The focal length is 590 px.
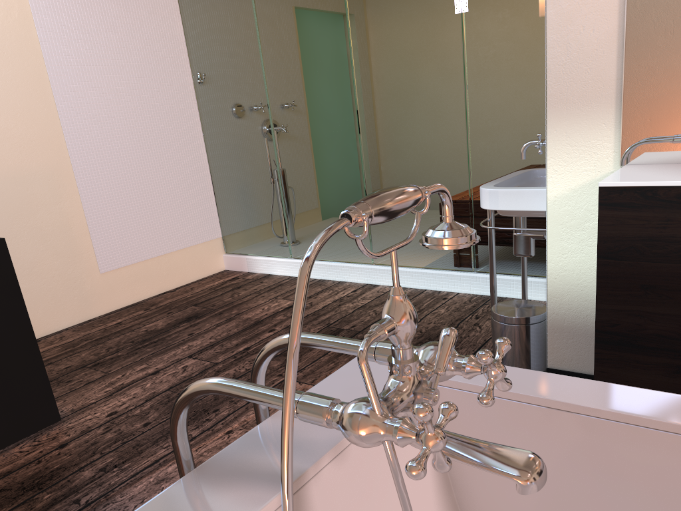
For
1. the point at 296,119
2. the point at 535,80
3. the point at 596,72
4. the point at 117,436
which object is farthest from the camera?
the point at 296,119

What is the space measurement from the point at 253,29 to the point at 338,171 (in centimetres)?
108

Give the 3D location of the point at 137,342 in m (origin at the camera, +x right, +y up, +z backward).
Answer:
(-1.10, -0.35, -3.20)

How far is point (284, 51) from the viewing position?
370 cm

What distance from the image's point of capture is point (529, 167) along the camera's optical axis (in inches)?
120

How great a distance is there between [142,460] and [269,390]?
5.34 ft

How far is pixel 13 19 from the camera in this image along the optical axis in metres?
3.20

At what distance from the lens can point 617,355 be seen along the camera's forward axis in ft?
5.52

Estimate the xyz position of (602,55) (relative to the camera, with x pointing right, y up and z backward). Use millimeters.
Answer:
(801, 682, -1799)

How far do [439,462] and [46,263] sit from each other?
340 centimetres

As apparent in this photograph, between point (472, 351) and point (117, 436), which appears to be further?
point (472, 351)

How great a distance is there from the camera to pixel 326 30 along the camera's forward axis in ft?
11.5

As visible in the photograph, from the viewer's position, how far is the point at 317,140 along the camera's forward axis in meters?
3.75

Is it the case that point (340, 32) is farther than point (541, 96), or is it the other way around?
point (340, 32)

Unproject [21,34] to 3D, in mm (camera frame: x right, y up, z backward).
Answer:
(-1751, 1340, -3236)

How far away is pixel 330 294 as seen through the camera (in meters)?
3.71

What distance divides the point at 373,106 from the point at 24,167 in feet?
6.56

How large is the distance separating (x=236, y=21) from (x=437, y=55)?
1.46 m

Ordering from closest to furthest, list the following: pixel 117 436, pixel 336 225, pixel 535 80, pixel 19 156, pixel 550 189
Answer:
pixel 336 225, pixel 550 189, pixel 117 436, pixel 535 80, pixel 19 156

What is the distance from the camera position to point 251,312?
138 inches

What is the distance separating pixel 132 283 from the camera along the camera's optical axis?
12.9ft

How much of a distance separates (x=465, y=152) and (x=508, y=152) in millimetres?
237

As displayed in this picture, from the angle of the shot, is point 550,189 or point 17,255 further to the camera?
point 17,255
